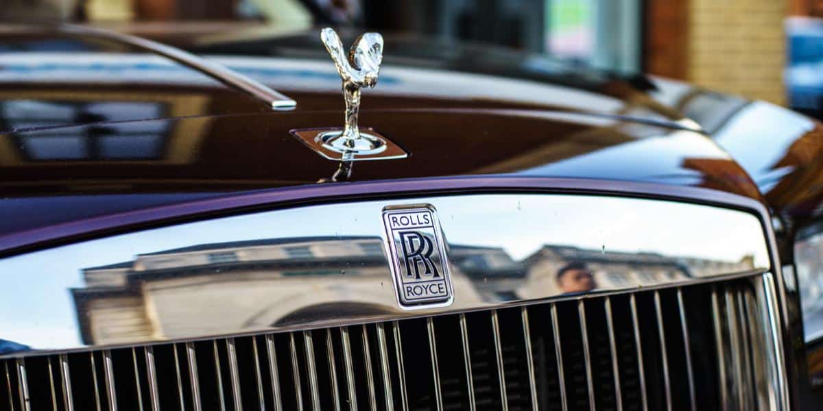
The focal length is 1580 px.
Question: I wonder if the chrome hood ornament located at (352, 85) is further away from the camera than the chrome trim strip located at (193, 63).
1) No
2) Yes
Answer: 1

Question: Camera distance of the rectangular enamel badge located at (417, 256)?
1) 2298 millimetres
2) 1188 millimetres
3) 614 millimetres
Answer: 2

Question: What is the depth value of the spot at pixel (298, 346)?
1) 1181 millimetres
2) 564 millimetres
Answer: 1

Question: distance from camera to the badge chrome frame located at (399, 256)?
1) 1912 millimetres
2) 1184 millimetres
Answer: 2

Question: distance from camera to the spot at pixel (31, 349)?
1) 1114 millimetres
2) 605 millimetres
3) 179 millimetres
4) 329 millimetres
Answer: 1

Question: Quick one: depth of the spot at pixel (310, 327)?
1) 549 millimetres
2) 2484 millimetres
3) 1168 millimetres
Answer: 3

